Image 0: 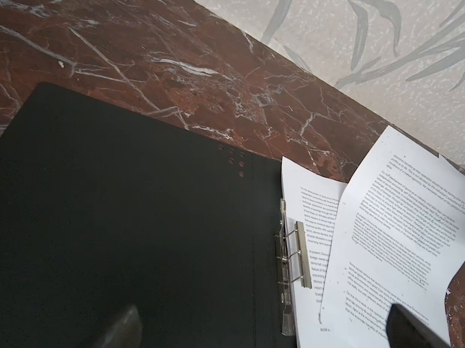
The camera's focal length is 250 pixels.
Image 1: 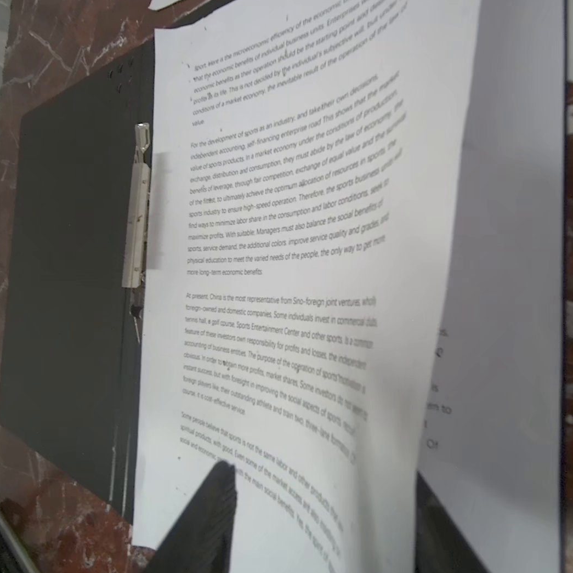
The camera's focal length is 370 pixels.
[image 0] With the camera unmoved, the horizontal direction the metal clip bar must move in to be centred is left.
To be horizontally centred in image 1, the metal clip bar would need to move right.
